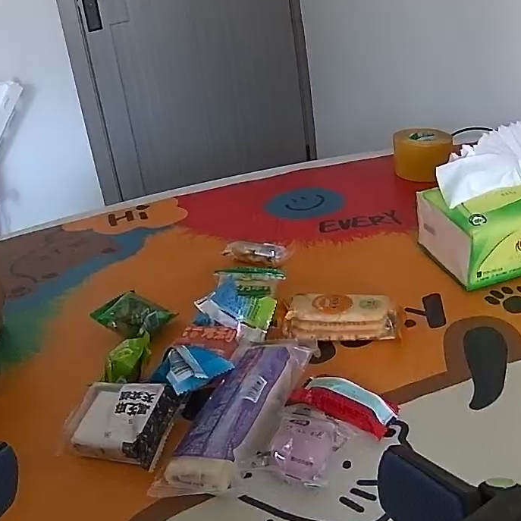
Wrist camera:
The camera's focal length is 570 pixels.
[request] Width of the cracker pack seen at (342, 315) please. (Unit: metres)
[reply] about 0.037 m
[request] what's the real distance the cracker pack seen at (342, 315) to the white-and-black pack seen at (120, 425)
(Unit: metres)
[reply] about 0.182 m
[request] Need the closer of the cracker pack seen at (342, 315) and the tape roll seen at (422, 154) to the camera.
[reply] the cracker pack
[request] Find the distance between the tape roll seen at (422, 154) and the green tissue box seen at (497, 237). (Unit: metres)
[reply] about 0.257 m
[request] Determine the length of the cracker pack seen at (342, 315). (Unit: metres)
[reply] about 0.086 m
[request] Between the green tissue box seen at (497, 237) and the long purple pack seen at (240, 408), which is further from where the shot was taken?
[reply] the green tissue box
